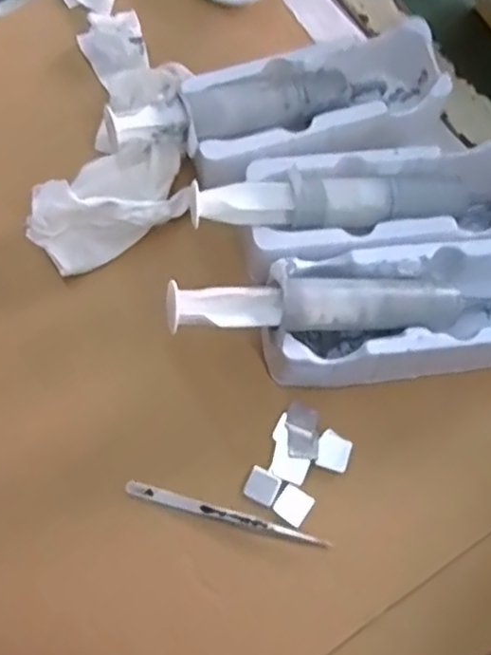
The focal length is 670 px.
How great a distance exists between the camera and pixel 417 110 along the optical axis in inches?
18.18

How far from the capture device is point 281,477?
0.424m

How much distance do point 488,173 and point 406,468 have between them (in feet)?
0.675

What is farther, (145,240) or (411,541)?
(145,240)

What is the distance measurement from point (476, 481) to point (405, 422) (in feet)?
0.190

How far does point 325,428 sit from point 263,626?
0.413 feet

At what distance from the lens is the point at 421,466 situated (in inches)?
17.02

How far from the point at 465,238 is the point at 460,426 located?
12.2 centimetres

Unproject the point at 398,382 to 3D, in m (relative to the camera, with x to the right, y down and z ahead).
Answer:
(0.103, 0.037, 0.445)

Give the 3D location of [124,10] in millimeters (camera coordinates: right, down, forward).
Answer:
(-95, -249, 527)

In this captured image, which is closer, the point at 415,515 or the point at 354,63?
the point at 415,515

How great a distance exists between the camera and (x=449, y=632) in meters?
0.397

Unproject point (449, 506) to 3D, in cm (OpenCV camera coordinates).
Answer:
(13.1, 11.4, 42.6)

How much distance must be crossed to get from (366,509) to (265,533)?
6.7 centimetres

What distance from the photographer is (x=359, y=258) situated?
16.41 inches

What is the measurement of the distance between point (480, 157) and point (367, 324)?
14.6 centimetres

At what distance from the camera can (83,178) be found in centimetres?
45.0

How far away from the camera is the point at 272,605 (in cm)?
41.4

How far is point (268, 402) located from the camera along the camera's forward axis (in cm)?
44.3

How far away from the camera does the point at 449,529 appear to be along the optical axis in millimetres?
422
